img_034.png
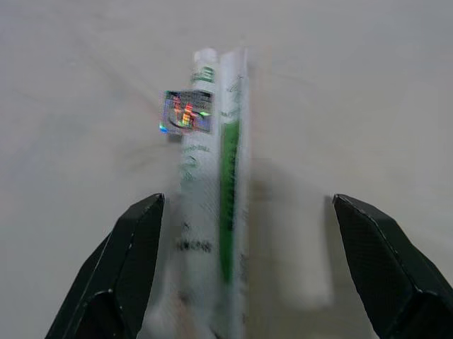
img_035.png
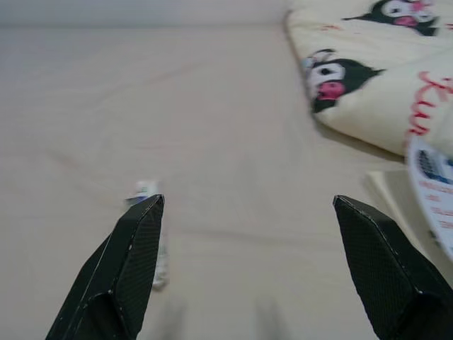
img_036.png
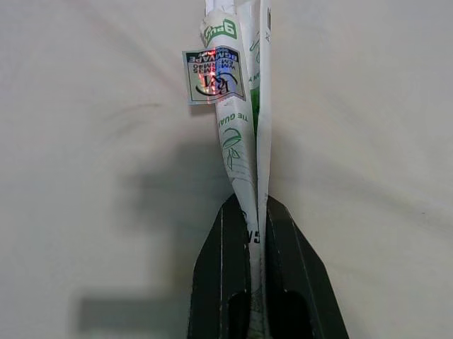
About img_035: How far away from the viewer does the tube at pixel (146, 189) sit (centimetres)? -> 35.8 cm
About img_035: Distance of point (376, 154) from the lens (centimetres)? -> 40.9 cm
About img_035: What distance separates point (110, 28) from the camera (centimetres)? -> 89.0 cm
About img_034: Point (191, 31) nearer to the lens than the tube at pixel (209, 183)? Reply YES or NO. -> NO
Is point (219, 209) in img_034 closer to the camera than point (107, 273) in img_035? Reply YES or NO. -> NO
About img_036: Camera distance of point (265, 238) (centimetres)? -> 8.0 cm
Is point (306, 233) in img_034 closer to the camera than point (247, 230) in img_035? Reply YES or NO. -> YES
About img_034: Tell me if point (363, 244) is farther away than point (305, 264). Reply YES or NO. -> NO
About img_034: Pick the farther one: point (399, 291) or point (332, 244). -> point (332, 244)
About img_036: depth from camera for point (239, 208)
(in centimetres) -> 8.5 cm
